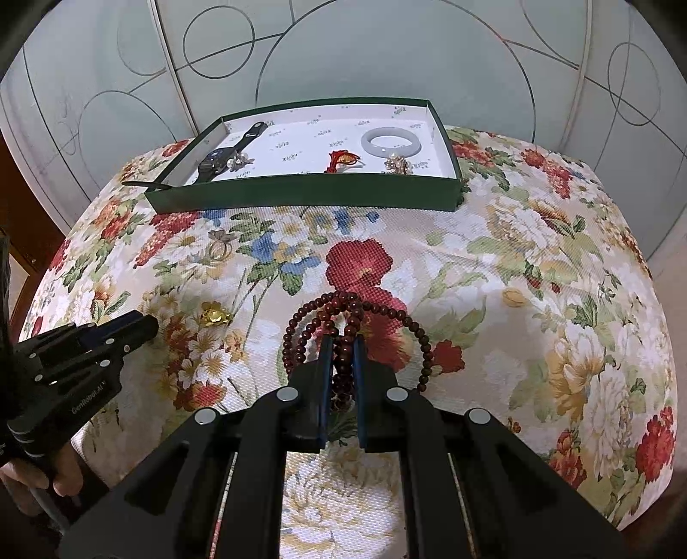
1. I want to know how far the spot at (411, 418) is from the green tray at pixel (301, 194).
a: 7.8 inches
b: 38.7 inches
c: 22.7 inches
d: 13.3 inches
a
2. Tell me the distance between the camera and the green tray at pixel (301, 194).
a: 8.6 inches
b: 19.6 inches
c: 5.7 inches
d: 13.0 inches
a
3. The spot at (274, 131) vs the spot at (360, 161): is the first one farther from the camera?
a: No
b: Yes
b
4. Checking: how far is the spot at (190, 356) from my camera right now?
a: 6.1 inches
b: 9.1 inches
c: 4.1 inches
a
5. What's the distance to the spot at (411, 418) from the camera position?
a: 8.1 inches
b: 2.6 inches
c: 4.6 inches
b
6. Estimate depth: the spot at (187, 432).
a: 2.2 inches
b: 4.8 inches
a
7. In this photo, does the spot at (337, 296) lie less than 3 inches from the point the shot was taken from?
a: Yes
b: No
b
8. Measure how far the spot at (337, 296) and the spot at (274, 131) are from each other.
a: 19.7 inches
b: 4.9 inches
c: 7.8 inches
d: 12.4 inches
d
